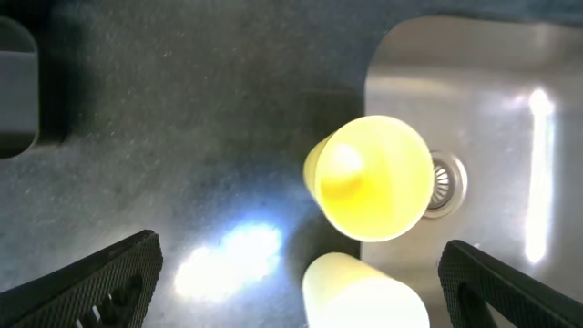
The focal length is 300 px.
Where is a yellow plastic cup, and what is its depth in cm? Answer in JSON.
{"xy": [369, 164], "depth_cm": 24.3}
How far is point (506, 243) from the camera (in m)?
0.297
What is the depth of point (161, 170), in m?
0.238
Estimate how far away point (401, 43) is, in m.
0.277
